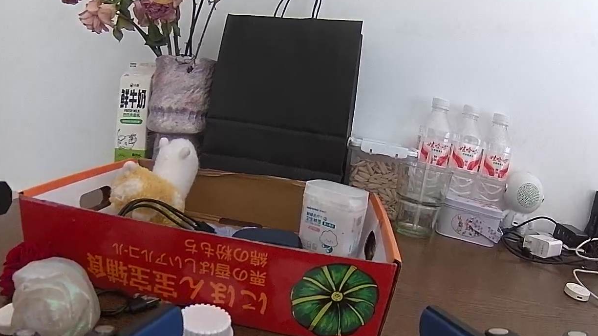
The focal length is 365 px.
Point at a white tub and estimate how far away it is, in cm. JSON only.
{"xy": [334, 216], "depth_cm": 36.7}
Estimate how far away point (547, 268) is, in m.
0.471
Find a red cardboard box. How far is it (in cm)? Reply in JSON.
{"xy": [224, 285], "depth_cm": 24.7}
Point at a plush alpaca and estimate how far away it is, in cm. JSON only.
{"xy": [160, 182], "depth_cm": 36.3}
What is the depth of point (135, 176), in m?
0.336
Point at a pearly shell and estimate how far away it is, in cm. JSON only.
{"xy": [55, 304], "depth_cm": 15.8}
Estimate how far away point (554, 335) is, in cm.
28.8
